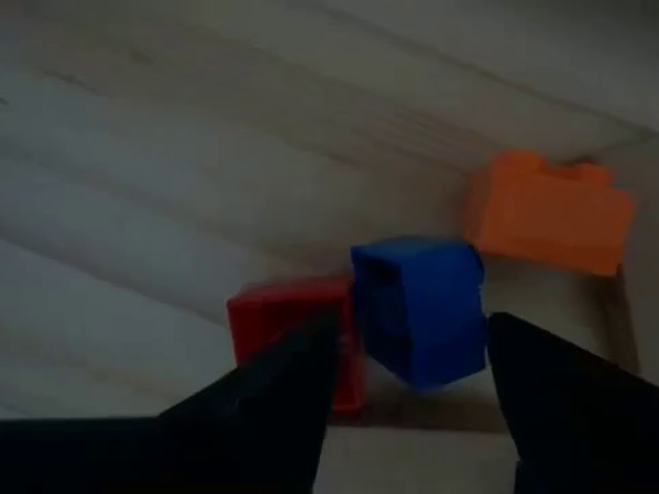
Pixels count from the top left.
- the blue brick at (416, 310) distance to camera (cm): 10.0
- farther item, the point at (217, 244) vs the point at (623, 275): point at (217, 244)
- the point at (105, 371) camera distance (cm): 15.2
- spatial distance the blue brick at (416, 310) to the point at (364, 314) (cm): 2.2
